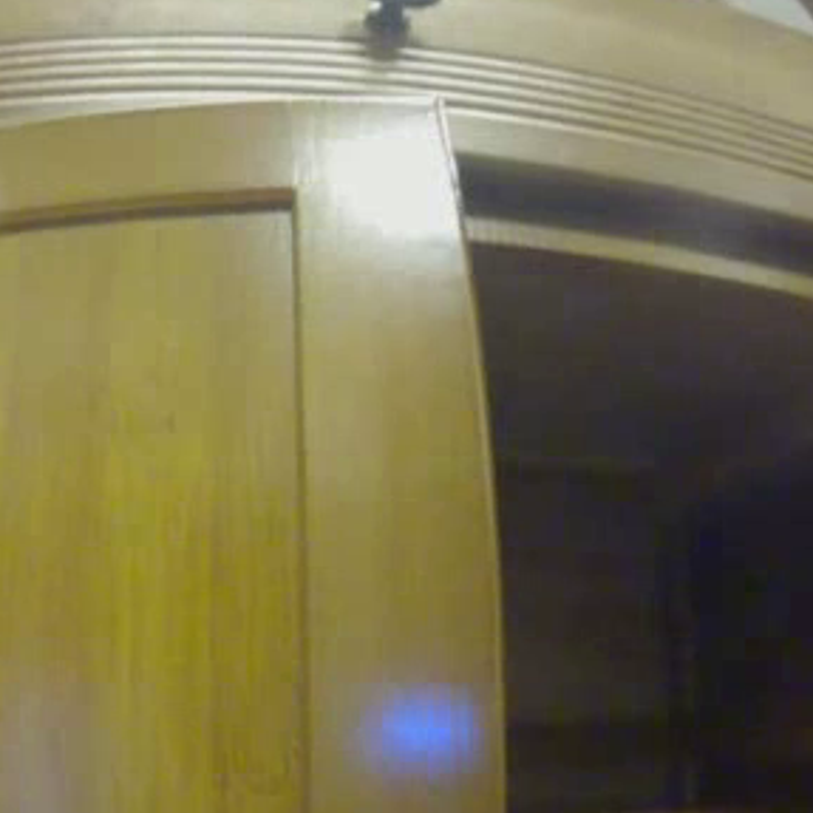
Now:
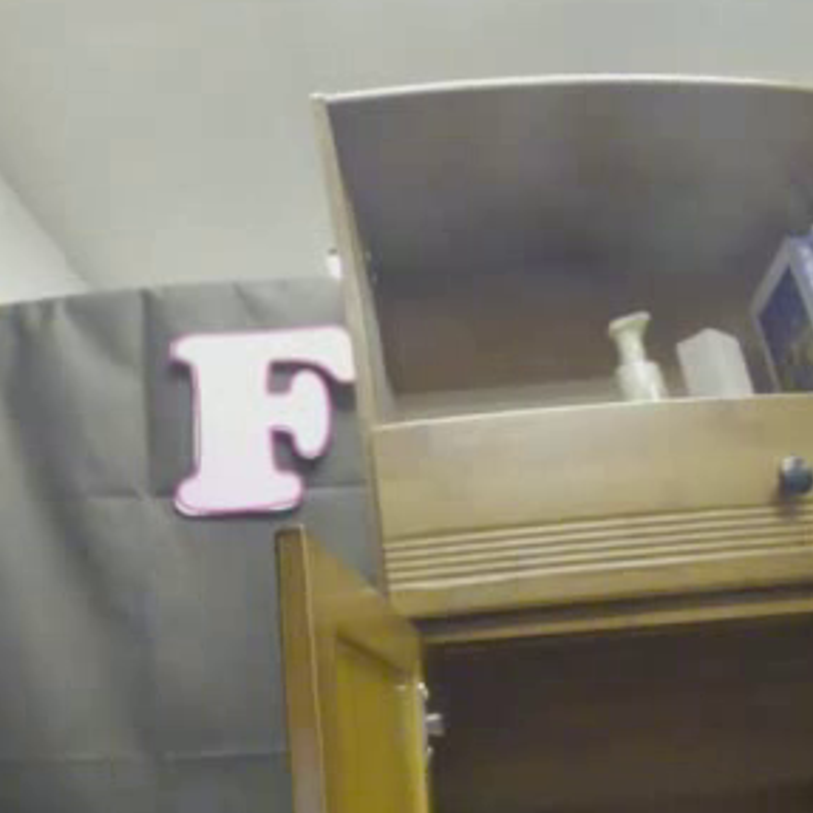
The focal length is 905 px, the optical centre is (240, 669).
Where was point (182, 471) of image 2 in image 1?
out of view
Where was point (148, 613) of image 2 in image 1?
out of view
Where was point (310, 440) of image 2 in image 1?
out of view
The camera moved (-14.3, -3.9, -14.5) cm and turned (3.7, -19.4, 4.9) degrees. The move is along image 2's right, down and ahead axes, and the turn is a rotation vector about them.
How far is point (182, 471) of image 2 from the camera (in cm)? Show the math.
Match in image 1: out of view, so can't triangulate
Depth ≈ 60.9 cm
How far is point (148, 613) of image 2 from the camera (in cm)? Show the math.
Match in image 1: out of view, so can't triangulate
Depth ≈ 58.3 cm
